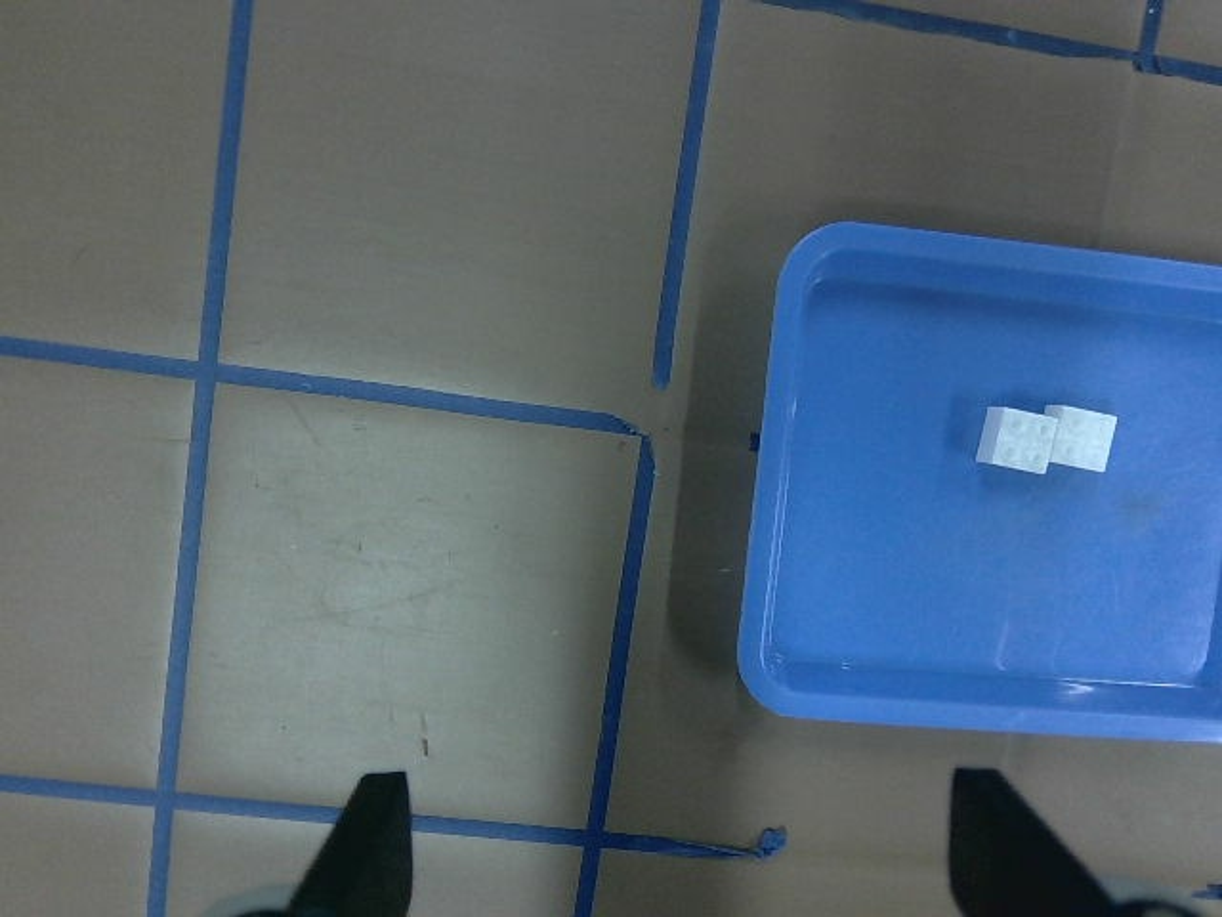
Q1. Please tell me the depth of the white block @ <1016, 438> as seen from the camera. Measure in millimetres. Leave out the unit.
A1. 475

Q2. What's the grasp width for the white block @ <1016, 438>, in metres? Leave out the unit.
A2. 0.035

